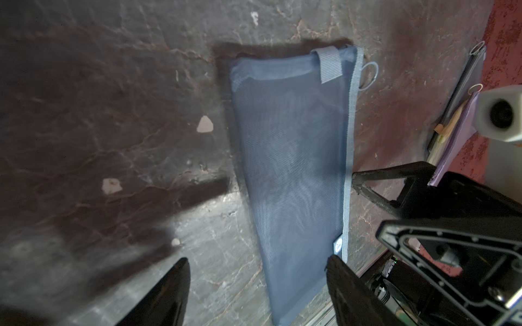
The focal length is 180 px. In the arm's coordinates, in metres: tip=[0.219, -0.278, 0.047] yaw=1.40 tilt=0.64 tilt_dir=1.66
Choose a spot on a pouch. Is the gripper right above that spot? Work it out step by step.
Pouch: pixel (294, 158)
Spot straight below the gripper: (228, 228)
Offset right in the picture ≈ 0.058 m
Offset up in the picture ≈ 0.035 m
Picture right, in the arm's axes = (cos(yaw), sin(yaw)) = (cos(1.40), sin(1.40)) = (0.170, 0.985)
Picture up, in the arm's axes = (-sin(yaw), cos(yaw)) = (-0.985, 0.170)
Move = offset right × picture right + offset up × picture up = 0.058 × (0.170, 0.985) + 0.035 × (-0.985, 0.170) = (-0.025, 0.063) m
New position = tip + move = (0.219, -0.278) + (-0.025, 0.063) = (0.194, -0.215) m
Length of the move = √((-0.025)² + 0.063²) = 0.068 m
Lined up (within 0.02 m)? 0.068 ≥ 0.02, so no
